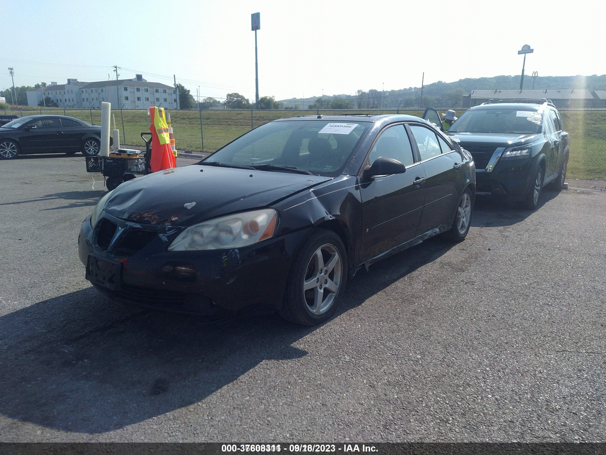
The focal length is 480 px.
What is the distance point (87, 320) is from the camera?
358 cm

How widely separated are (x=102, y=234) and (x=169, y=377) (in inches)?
46.8

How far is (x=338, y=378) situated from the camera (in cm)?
289

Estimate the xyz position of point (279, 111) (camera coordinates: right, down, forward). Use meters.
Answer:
(-1.02, -5.09, 21.12)

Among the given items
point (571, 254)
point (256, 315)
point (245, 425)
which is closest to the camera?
point (245, 425)

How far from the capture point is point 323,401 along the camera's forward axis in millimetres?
2646

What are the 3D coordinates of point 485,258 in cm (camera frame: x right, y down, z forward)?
(206, 35, 542)

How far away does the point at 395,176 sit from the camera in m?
4.40

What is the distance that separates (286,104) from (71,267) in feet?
183

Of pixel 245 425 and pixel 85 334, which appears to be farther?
pixel 85 334

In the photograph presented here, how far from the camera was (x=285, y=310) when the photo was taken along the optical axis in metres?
3.36

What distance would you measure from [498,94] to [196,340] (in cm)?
7243

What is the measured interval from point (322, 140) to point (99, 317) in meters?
2.41

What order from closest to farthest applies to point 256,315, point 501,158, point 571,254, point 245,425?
1. point 245,425
2. point 256,315
3. point 571,254
4. point 501,158

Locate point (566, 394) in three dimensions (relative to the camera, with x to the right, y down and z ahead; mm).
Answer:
(1516, 960, 2766)

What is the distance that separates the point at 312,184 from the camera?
3668mm

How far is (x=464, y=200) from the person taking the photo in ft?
19.7

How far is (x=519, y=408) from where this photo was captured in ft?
8.63

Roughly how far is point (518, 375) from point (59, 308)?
11.0 feet

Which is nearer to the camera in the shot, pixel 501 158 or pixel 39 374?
pixel 39 374

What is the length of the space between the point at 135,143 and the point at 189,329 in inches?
774

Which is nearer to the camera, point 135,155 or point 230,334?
point 230,334

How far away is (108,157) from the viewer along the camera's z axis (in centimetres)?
857
